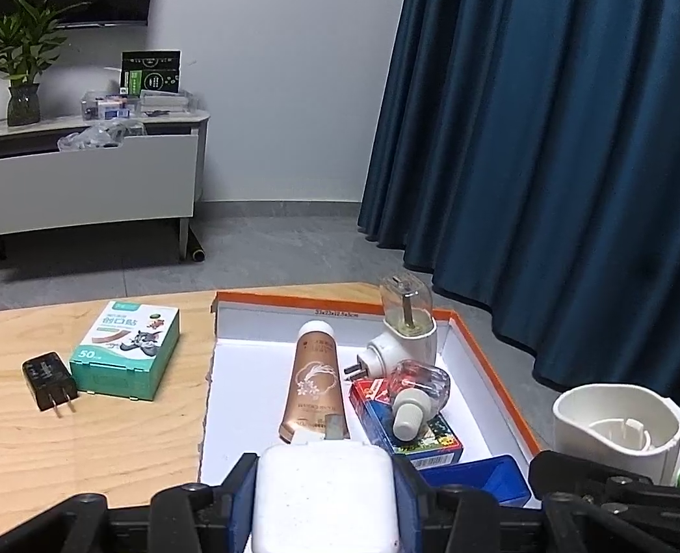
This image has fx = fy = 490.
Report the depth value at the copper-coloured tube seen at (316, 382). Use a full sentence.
Along the camera's viewing axis, the copper-coloured tube seen at (316, 382) is 0.377 metres out.
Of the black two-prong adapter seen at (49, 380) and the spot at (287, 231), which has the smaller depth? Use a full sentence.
From the camera's viewpoint, the closer of the black two-prong adapter seen at (49, 380) and the spot at (287, 231) is the black two-prong adapter seen at (49, 380).
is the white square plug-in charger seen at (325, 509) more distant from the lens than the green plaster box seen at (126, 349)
No
